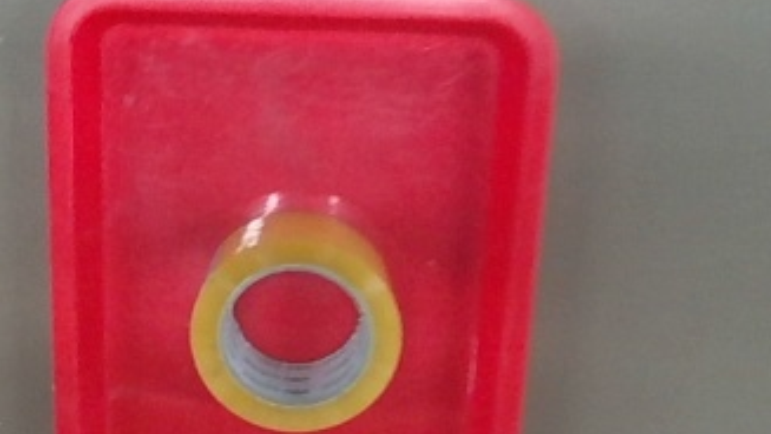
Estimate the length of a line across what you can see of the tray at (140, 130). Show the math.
Actual span ≈ 26.7 cm
Edge pixels: (51, 263), (536, 285)
Span in the image = √((536 − 51)² + (285 − 263)²) = 485 px
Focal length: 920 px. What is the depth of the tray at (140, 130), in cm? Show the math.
Distance = focal length × actual span ÷ span in the image = 920 × 26.7 ÷ 485 = 50.6 cm
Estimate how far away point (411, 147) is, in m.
0.507
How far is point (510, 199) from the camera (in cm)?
49.5
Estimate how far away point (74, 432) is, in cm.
52.7
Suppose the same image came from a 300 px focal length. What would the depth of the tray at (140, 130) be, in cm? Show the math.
Distance = focal length × actual span ÷ span in the image = 300 × 26.7 ÷ 485 = 16.5 cm
